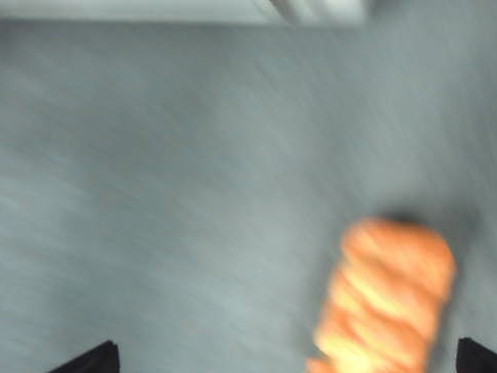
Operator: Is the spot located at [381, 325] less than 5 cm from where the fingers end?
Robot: No
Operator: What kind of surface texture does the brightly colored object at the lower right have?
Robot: Bumpy, with diagonal ridges
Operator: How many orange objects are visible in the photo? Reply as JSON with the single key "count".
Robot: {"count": 1}
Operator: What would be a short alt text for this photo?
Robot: Blurry ridged orange object on a gray surface
